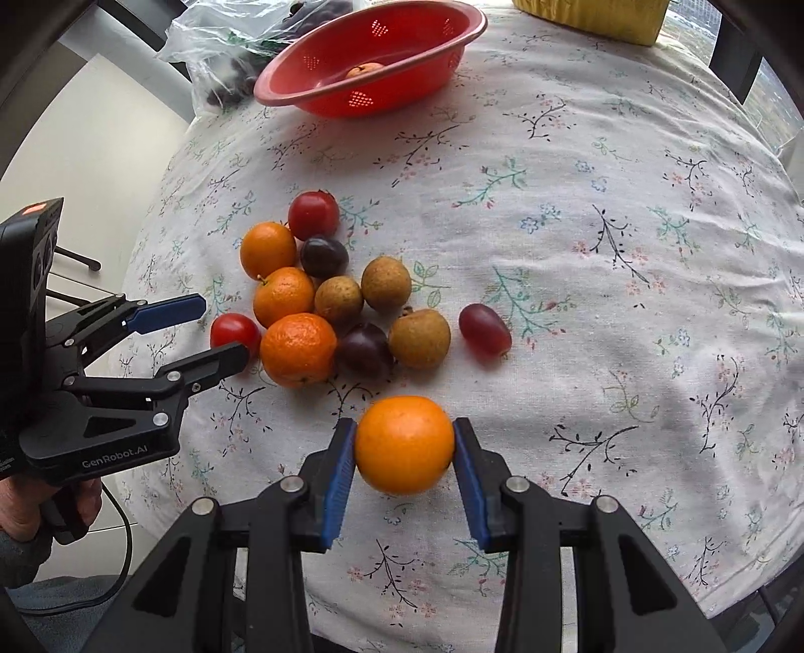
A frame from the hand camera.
the red grape @ (484, 328) real-world length: 2.7 centimeters
distance camera to the red grape @ (484, 328): 13.0 centimeters
the smooth round orange fruit @ (404, 445) aperture needed: 3.6 centimeters
camera depth of the smooth round orange fruit @ (404, 445): 9.9 centimeters
3D distance between the smooth round orange fruit @ (404, 445) and the red grape @ (484, 328): 6.2 centimeters
object width the red grape @ (484, 328): 1.9 centimeters
